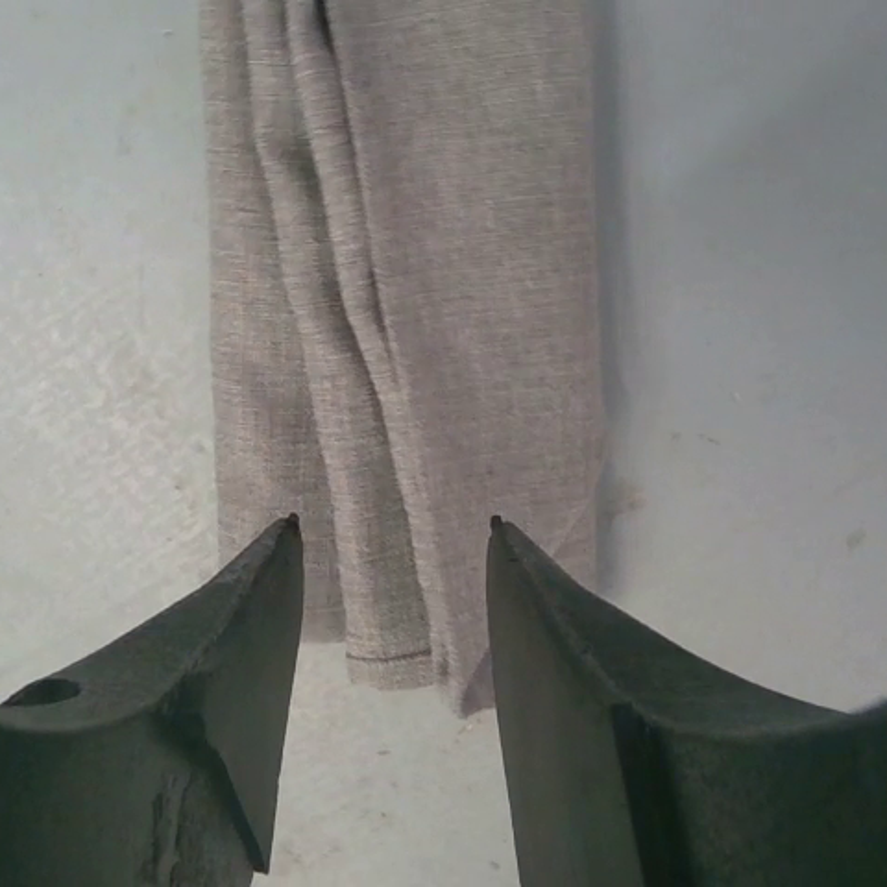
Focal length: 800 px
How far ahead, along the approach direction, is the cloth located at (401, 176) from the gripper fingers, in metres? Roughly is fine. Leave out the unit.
0.09
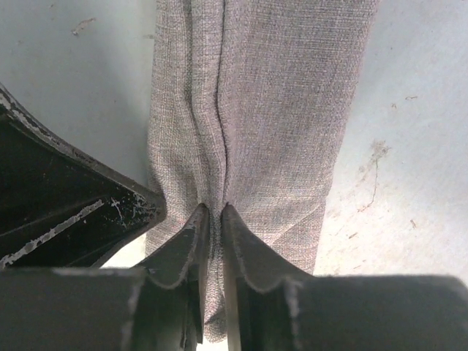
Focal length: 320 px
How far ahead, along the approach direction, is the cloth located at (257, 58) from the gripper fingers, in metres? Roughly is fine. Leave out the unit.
0.04
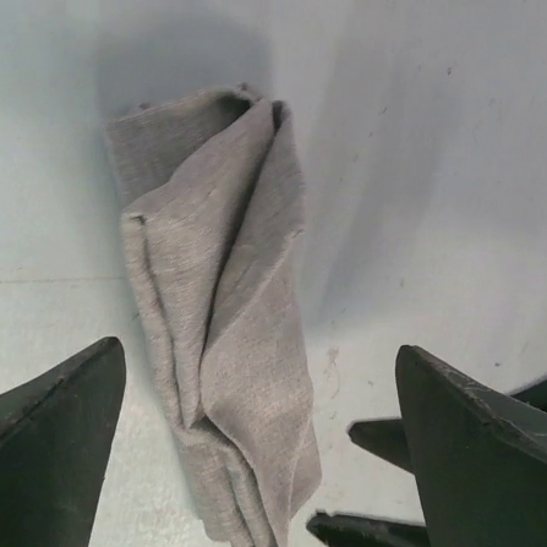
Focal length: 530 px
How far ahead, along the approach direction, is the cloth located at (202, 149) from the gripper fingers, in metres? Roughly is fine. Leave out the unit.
0.09
